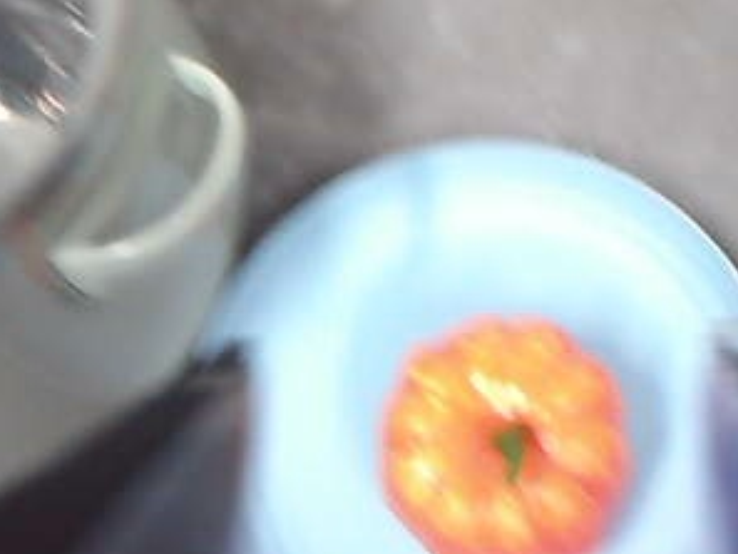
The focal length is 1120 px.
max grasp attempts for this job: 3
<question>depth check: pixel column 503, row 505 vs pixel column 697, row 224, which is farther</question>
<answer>pixel column 697, row 224</answer>
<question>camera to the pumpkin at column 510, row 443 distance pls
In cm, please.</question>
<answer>33.6</answer>
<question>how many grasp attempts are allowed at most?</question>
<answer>3 attempts</answer>
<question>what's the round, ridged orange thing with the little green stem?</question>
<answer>it looks like a small pumpkin.</answer>
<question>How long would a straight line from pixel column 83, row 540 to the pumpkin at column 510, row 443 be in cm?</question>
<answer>25.7</answer>
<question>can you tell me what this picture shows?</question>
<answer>a blurry close-up of a small orange pumpkin-like object on a pale blue plate, with a whitish container with a handle off to the left.</answer>
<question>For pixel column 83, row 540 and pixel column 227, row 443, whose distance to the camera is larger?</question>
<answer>pixel column 227, row 443</answer>
